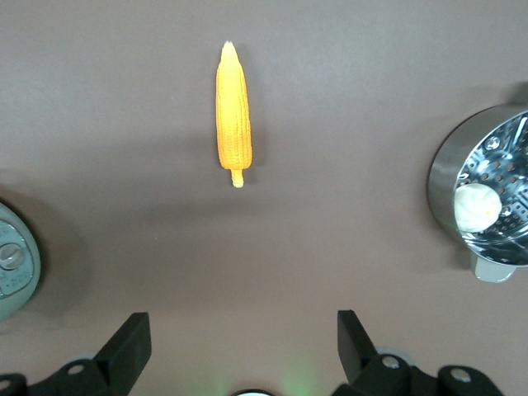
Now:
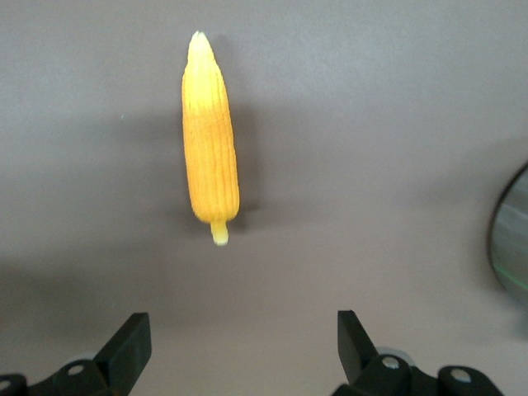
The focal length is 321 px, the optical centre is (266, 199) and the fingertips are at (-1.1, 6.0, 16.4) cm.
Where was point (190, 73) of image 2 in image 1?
[222, 67]
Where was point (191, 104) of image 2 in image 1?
[223, 87]
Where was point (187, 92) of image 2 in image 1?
[220, 80]
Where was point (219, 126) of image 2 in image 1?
[241, 103]
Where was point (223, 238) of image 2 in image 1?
[239, 183]
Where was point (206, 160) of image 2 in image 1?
[231, 125]
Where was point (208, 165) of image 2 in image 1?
[232, 128]
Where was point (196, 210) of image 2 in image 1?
[222, 161]
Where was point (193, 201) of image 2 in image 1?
[220, 155]
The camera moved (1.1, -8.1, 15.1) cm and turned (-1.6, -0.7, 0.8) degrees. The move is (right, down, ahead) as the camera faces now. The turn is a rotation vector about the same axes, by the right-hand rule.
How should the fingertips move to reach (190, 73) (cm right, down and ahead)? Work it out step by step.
Match in image 1: (222, 67)
Lens distortion: small
With the camera's turn undone = (222, 67) rotated by (1.6, 0.7, -0.8) degrees = (224, 57)
Disparity in x = 224 - 190 = 34 px
Pixels from centre = 224 - 266 = -42 px
Depth = (focal length * move right - pixels from centre * move ahead) / disparity = (321 * 1.1 - (-42) * 15.1) / 34 = (353.1 - (-634.2)) / 34 = 987.3 / 34 = 29.0 cm
Right of the camera = (x - centre x) * depth / focal length = (190 - 266) * 29.0 / 321 = -6.9 cm
Down from the camera = (y - centre y) * depth / focal length = (73 - 199) * 29.0 / 321 = -11.4 cm
From the fingertips = (right, down, depth) - fingertips = (-6.9, -11.4, 29.0) - (-1.1, 6.0, 16.4) = (-5.8, -17.4, 12.6) cm
Would the fingertips close on that exact spot? no
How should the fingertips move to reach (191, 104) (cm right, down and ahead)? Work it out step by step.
Match in image 1: (223, 87)
Lens distortion: small
With the camera's turn undone = (223, 87) rotated by (1.6, 0.7, -0.8) degrees = (225, 78)
Disparity in x = 225 - 191 = 34 px
Pixels from centre = 225 - 266 = -41 px
Depth = (focal length * move right - pixels from centre * move ahead) / disparity = (321 * 1.1 - (-41) * 15.1) / 34 = (353.1 - (-619.1)) / 34 = 972.2 / 34 = 28.6 cm
Right of the camera = (x - centre x) * depth / focal length = (191 - 266) * 28.6 / 321 = -6.7 cm
Down from the camera = (y - centre y) * depth / focal length = (104 - 199) * 28.6 / 321 = -8.5 cm
From the fingertips = (right, down, depth) - fingertips = (-6.7, -8.5, 28.6) - (-1.1, 6.0, 16.4) = (-5.6, -14.5, 12.2) cm
Would the fingertips close on that exact spot? no
